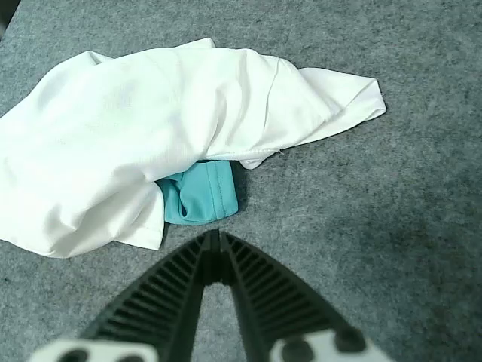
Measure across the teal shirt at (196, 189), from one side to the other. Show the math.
True size ≈ 4.5 cm
Edges: (191, 165), (204, 224)
Apparent size = √((204 - 191)² + (224 - 165)²) = 60 px
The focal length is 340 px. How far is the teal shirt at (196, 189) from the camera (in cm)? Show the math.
Distance from the camera = focal length × true size / apparent size = 340 × 4.5 / 60 = 25.5 cm
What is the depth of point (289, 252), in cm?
24.0
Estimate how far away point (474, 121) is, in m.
0.233
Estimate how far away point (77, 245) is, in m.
0.247
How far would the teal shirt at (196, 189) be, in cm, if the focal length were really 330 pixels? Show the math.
Distance from the camera = focal length × true size / apparent size = 330 × 4.5 / 60 = 24.8 cm
